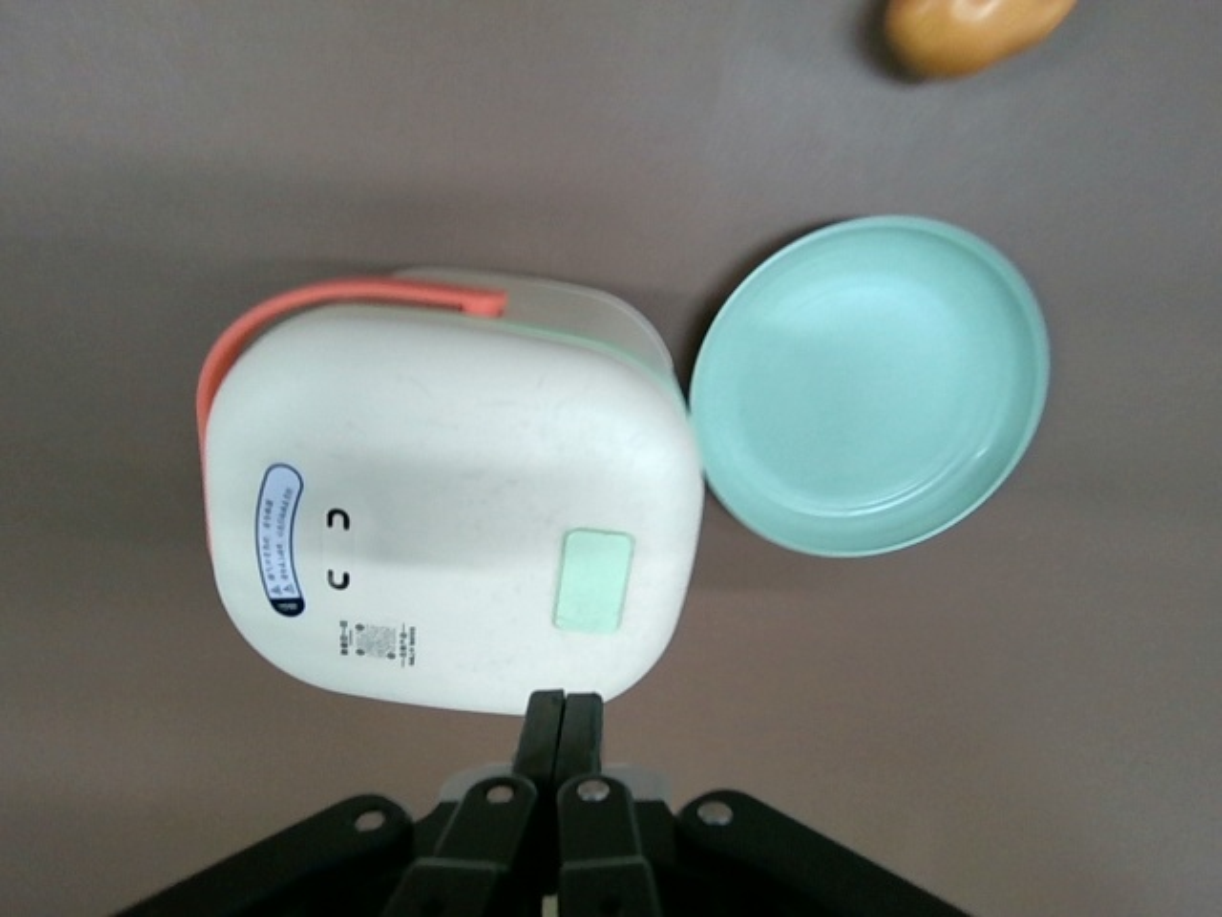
What's the range from the camera to the button? Its depth is about 27.0 centimetres.
Does a 1 centimetre opening suffice to grasp the button across its width? Yes or no? No.
